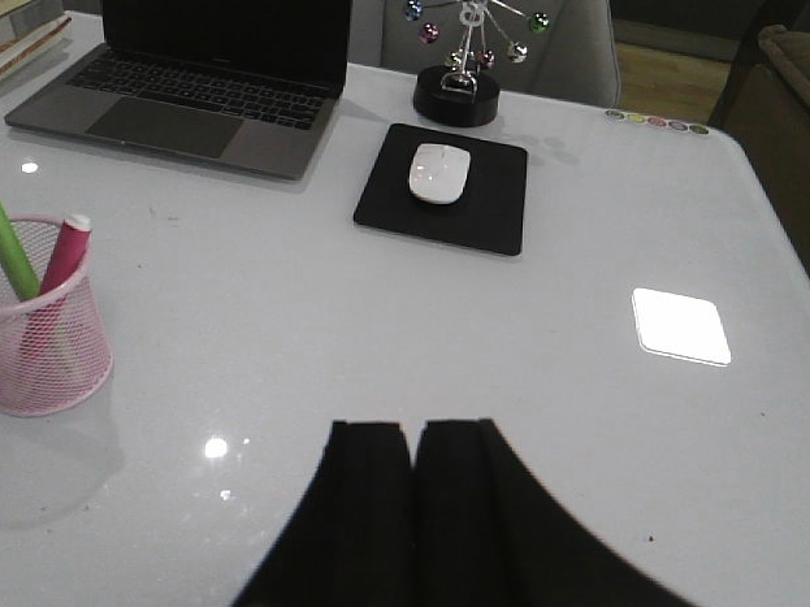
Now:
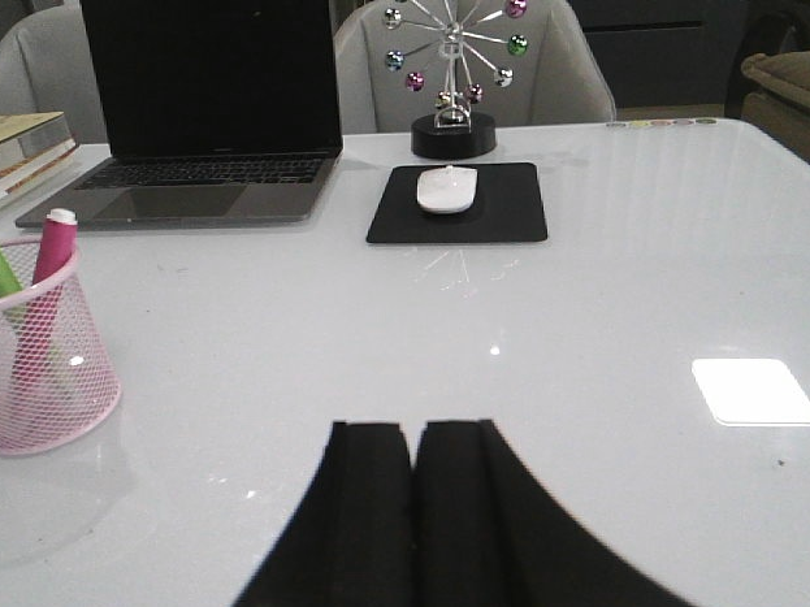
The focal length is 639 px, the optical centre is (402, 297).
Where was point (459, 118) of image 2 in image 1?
[465, 83]
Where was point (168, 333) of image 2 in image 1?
[158, 296]
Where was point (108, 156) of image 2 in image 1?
[101, 41]
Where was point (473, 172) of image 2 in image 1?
[467, 157]
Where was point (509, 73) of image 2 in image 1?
[523, 50]
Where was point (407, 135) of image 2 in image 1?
[411, 80]
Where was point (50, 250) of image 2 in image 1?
[65, 251]
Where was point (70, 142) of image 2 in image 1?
[63, 17]
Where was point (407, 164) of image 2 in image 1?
[406, 122]
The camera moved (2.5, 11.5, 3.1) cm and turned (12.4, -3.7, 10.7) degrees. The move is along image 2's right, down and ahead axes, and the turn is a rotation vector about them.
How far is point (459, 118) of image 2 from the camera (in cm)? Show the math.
Same point in image 1: (465, 83)
Lens distortion: small
Without the rotation = (465, 83) rotated by (-12.4, 3.7, -10.7) degrees = (476, 216)
Shift in y = 216 - 118 = 98 px
Pixels from centre = 216 - 297 = -81 px
Depth = (focal length * move down - pixels from centre * move ahead) / shift = (639 * 11.5 - (-81) * 3.1) / 98 = (7348.5 - (-251.1)) / 98 = 7599.6 / 98 = 77.5 cm
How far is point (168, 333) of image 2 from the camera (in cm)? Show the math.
Same point in image 1: (158, 296)
Lens distortion: small
Without the rotation = (158, 296) rotated by (-12.4, 3.7, -10.7) degrees = (214, 477)
Shift in y = 477 - 333 = 144 px
Pixels from centre = 477 - 297 = 180 px
Depth = (focal length * move down - pixels from centre * move ahead) / shift = (639 * 11.5 - 180 * 3.1) / 144 = (7348.5 - 558) / 144 = 6790.5 / 144 = 47.2 cm
